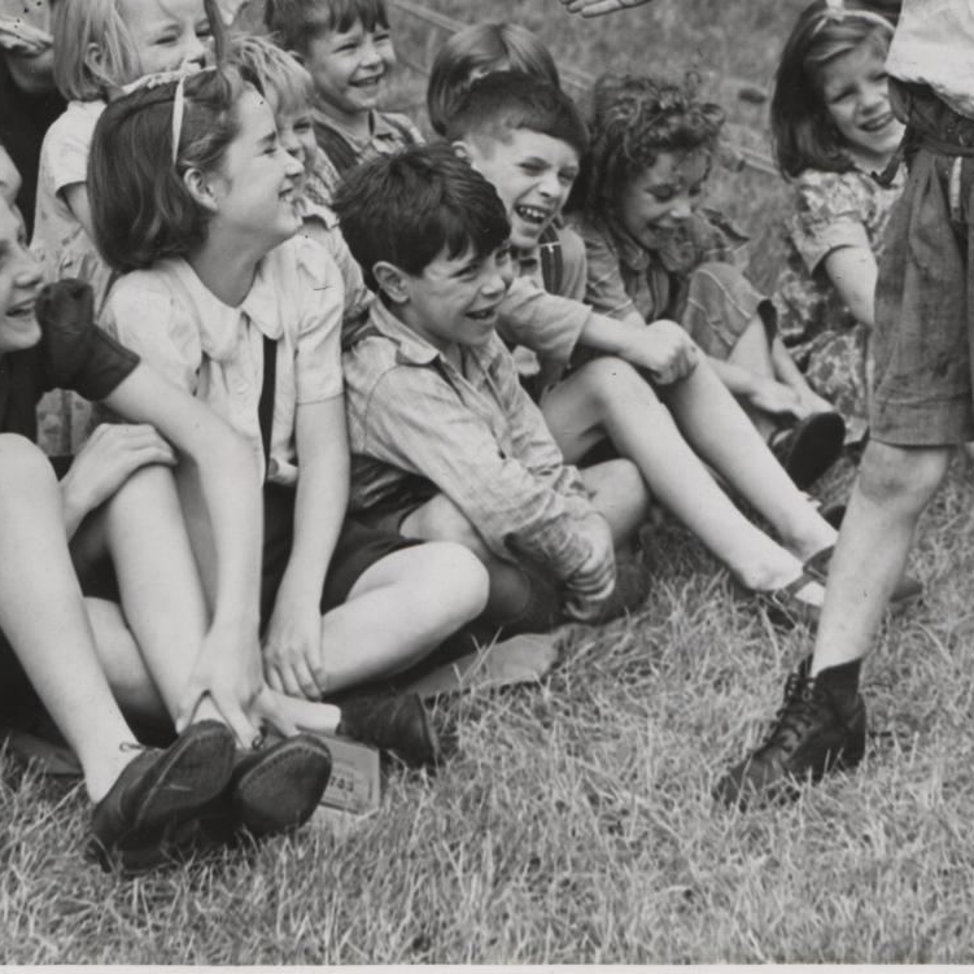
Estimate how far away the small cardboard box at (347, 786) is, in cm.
356.4
